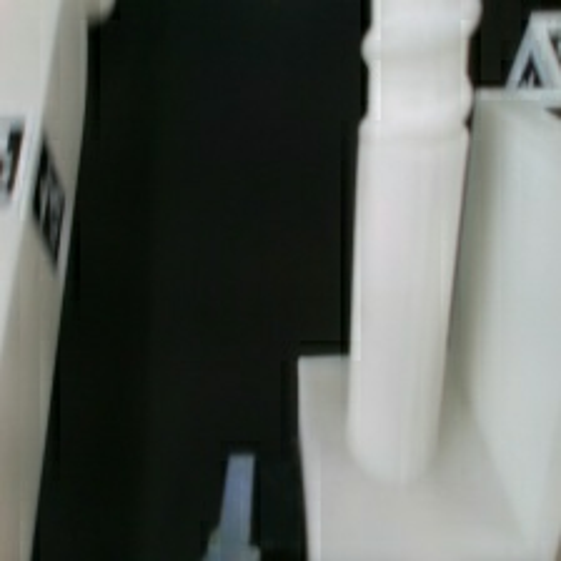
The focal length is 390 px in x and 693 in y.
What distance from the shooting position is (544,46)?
169mm

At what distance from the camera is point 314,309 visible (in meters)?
0.158

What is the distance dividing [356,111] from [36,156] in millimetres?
136

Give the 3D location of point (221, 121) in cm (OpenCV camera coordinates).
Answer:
(-3.0, -4.1, 18.7)

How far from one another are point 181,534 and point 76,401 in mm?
48

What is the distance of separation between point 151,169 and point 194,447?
7.6cm

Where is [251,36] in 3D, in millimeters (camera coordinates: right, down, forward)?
(-17, -70, 206)

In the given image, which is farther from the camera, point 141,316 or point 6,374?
point 141,316

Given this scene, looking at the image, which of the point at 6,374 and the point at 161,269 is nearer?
the point at 6,374

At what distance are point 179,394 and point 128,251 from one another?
4.3 centimetres

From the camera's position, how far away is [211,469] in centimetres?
13.7

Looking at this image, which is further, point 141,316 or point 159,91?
point 159,91

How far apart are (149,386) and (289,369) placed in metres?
0.052

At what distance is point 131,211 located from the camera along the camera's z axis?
169 millimetres

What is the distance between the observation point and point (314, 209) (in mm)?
174

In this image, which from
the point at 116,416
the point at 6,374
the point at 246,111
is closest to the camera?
the point at 6,374

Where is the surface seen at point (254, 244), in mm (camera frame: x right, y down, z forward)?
(-13, -8, 166)

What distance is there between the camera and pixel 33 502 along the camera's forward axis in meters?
0.129

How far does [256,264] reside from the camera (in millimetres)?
163

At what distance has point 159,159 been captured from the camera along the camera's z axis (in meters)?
0.178

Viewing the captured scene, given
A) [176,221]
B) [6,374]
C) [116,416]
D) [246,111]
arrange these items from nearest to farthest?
1. [6,374]
2. [116,416]
3. [176,221]
4. [246,111]

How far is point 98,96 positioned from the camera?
0.188m
